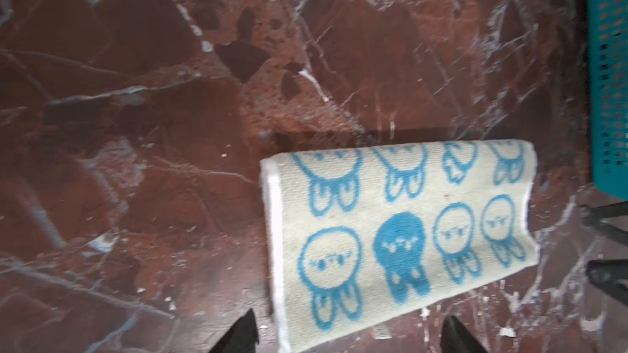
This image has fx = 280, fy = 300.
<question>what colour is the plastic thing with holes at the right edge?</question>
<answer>teal</answer>
<question>Would you say the towel @ column 396, row 234 is wider than 0.06 m?</question>
<answer>Yep.</answer>
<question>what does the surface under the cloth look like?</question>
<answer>it looks like polished stone with pale veins and speckles running through it.</answer>
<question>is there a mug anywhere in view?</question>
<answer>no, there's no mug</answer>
